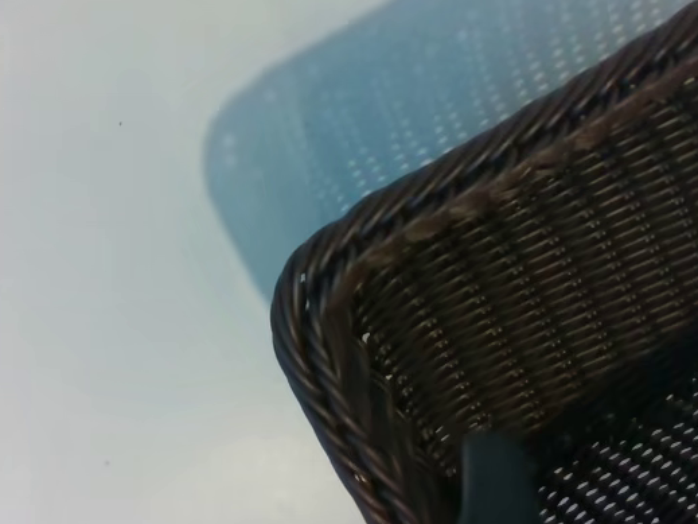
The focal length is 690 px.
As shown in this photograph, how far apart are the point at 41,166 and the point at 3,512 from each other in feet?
0.498

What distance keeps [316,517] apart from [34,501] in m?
0.127

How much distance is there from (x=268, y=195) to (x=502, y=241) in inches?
4.13

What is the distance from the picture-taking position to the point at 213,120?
28.9cm

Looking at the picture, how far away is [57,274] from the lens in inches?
11.45

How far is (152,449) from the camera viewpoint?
317 mm

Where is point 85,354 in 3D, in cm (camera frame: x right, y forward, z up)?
(-11.3, 30.1, -4.0)

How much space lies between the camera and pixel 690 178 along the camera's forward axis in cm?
31.9

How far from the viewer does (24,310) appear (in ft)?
0.956

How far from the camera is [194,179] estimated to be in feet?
0.964

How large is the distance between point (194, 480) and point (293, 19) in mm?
210

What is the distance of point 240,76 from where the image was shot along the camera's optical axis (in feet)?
0.943

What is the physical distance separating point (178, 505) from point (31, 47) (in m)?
0.207

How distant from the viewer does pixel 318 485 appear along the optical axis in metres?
0.340

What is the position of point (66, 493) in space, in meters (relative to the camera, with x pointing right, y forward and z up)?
(-0.124, 0.313, -0.102)

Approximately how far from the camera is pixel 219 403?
319 millimetres

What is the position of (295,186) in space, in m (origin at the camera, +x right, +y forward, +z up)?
(-0.024, 0.304, 0.033)

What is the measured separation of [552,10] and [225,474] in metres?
0.261
